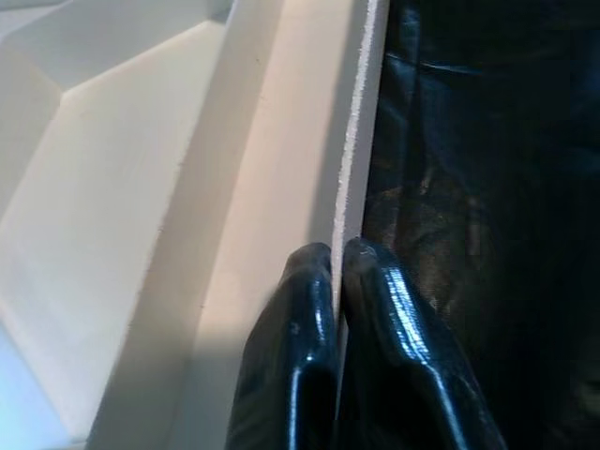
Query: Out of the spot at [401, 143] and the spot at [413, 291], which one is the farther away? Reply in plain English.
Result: The spot at [401, 143] is more distant.
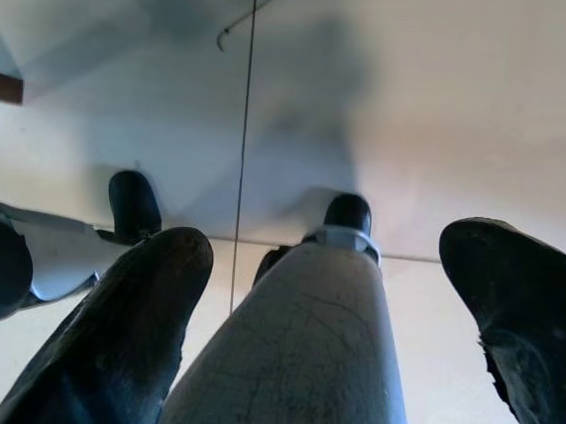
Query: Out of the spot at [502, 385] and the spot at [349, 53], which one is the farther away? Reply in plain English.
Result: The spot at [349, 53] is more distant.
